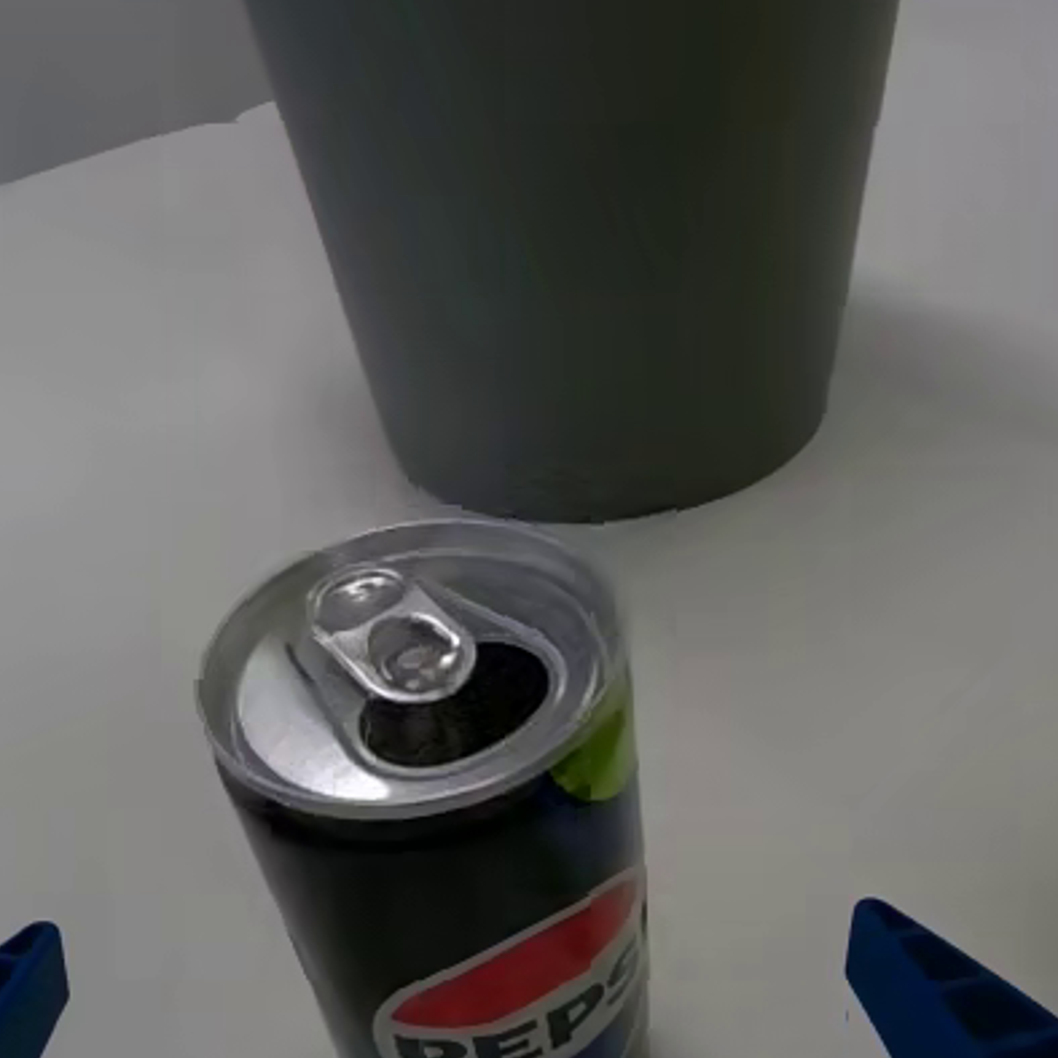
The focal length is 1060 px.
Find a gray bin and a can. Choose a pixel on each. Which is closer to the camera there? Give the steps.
Gray bin: at (573, 124), depth: about 24.3 cm
Can: at (452, 876), depth: about 11.4 cm
Depths: 11.4 < 24.3
Answer: can
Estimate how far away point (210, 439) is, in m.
0.408
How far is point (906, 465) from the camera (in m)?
0.324
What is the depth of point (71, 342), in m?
0.507
